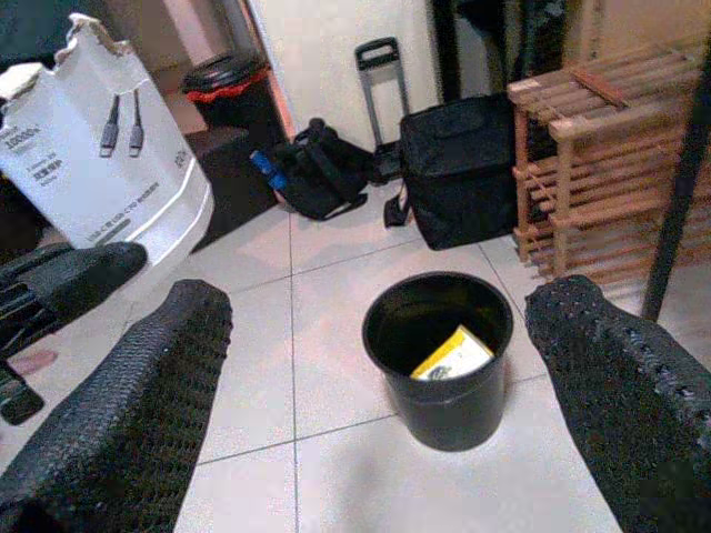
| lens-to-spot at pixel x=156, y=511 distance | 66 mm. |
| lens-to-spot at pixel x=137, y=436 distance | 61 mm. |
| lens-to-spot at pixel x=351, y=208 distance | 1477 mm. |
